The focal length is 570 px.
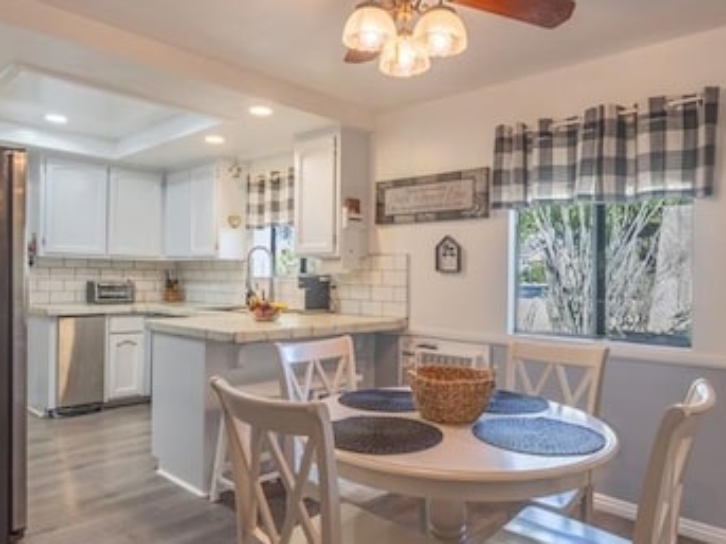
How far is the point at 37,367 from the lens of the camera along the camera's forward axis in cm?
466

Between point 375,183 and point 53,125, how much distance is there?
8.40ft

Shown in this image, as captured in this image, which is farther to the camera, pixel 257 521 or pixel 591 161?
pixel 591 161

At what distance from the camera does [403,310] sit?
3.85 metres

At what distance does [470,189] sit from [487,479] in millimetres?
2382

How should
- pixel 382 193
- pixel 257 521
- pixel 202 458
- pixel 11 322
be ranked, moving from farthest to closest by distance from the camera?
pixel 382 193 → pixel 202 458 → pixel 11 322 → pixel 257 521

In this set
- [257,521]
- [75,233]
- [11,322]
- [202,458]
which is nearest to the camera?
[257,521]

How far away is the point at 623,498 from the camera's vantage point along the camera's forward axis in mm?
2825

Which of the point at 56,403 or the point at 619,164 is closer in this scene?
the point at 619,164

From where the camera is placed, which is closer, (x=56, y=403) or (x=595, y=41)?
(x=595, y=41)

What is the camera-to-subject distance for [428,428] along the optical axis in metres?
1.73

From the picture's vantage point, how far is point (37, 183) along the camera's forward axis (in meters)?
4.77

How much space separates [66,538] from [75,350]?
7.74 feet

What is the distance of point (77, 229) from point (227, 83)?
103 inches

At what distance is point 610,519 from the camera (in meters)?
2.74

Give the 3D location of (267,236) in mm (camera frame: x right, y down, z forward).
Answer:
(-820, -302, 4962)

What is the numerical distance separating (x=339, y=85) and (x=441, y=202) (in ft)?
3.09

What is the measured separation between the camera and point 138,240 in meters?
5.34

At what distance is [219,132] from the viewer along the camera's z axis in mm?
4037

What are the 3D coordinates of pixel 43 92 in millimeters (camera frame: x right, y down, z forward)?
(-1924, -1077, 3516)

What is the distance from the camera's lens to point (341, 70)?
3.20 meters

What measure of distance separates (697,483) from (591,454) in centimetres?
148

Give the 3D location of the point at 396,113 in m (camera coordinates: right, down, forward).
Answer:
(0.24, -1.08, 3.93)
